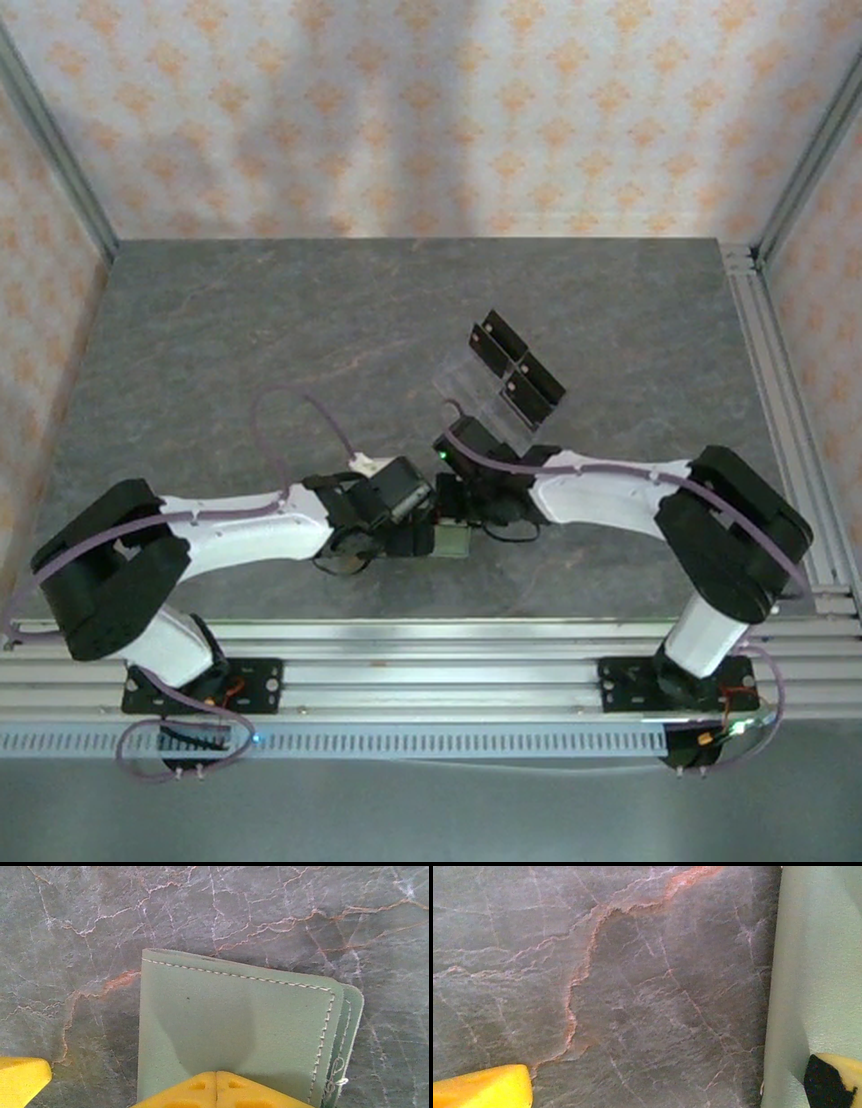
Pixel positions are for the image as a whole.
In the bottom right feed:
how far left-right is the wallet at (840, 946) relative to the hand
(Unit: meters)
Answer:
Right 0.050 m.
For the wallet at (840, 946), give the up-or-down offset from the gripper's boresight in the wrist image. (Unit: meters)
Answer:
Up 0.036 m.
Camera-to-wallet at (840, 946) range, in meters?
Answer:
0.089 m.
